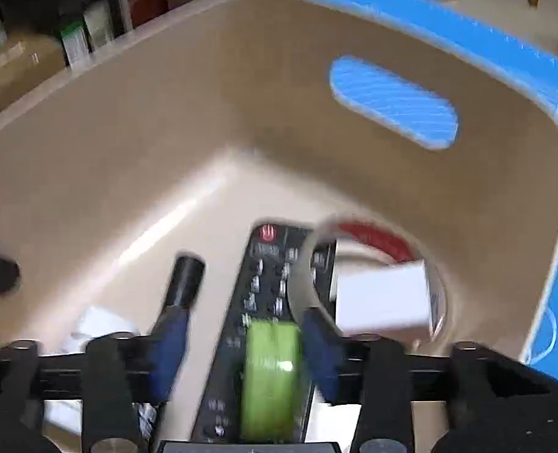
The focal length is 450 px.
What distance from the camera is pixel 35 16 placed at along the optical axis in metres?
0.851

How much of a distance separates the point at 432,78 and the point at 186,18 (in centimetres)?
13.1

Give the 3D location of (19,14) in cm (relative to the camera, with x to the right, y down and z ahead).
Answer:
(-60.3, -49.5, 85.9)

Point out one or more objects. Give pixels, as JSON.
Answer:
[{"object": "round green tin", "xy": [270, 371]}]

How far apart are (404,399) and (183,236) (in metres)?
0.220

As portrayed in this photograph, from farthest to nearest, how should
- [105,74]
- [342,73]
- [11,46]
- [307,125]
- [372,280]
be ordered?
[11,46]
[342,73]
[307,125]
[372,280]
[105,74]

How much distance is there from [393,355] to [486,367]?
0.78 inches

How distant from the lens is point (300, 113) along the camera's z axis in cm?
28.3

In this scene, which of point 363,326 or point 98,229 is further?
point 98,229

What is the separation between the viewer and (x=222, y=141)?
0.985 feet

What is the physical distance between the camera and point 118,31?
3.315 ft

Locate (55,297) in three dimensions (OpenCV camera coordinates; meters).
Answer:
(-0.127, 0.042, 0.236)

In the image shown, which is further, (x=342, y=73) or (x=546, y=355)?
(x=342, y=73)

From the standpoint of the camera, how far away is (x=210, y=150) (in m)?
0.296

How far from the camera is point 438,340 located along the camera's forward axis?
22.9 centimetres

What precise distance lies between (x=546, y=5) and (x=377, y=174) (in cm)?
193.6

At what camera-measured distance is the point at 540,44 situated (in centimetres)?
133.3

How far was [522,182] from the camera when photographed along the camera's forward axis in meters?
0.197
